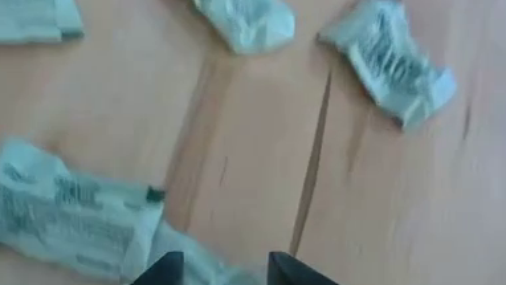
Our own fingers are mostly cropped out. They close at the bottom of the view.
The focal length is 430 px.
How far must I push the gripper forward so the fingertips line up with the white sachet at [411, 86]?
6.2 centimetres.

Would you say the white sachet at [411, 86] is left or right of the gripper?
Right.

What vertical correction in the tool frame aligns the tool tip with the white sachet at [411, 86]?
Up 4.1 centimetres.

